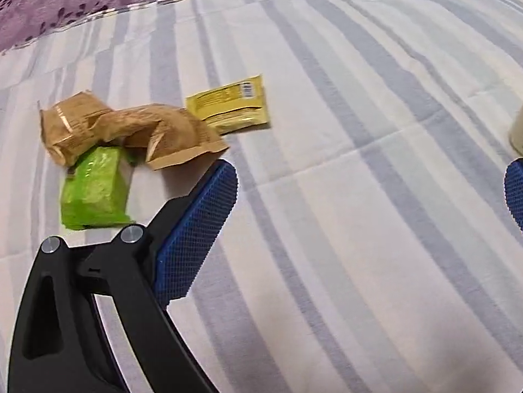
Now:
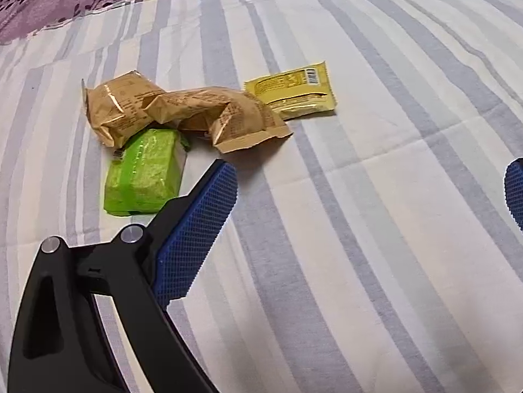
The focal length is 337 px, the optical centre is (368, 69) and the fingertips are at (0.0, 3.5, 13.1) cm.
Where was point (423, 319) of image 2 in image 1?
[354, 331]
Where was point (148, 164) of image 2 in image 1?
[96, 181]
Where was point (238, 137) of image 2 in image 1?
[172, 154]
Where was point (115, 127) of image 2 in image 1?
[66, 147]
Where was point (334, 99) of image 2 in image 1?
[268, 112]
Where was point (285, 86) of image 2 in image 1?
[221, 101]
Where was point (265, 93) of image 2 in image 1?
[203, 108]
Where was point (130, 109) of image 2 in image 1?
[78, 129]
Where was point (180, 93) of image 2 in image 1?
[120, 112]
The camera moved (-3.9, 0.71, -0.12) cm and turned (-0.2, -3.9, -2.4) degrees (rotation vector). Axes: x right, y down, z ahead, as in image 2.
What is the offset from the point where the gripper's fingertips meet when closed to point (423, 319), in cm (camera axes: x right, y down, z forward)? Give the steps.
Same point in image 1: (354, 331)
Lens distortion: too large to triangulate
Depth ~ 16.6 cm
Right of the camera ~ 3.4 cm
Down from the camera ~ 15.7 cm
From the fingertips = (right, down, depth) - fingertips = (3.4, 15.7, 16.6) - (0.0, 3.5, 13.1) = (3.4, 12.2, 3.5) cm
If I closed now, would that point be between the fingertips? no
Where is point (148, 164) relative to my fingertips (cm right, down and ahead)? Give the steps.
Same point in image 1: (96, 181)
Lens distortion: too large to triangulate
Depth ~ 20.0 cm
Right of the camera ~ -16.1 cm
Down from the camera ~ 7.0 cm
From the fingertips = (right, down, depth) - fingertips = (-16.1, 7.0, 20.0) - (0.0, 3.5, 13.1) = (-16.1, 3.5, 6.9) cm
If I closed now, would that point be between the fingertips? no
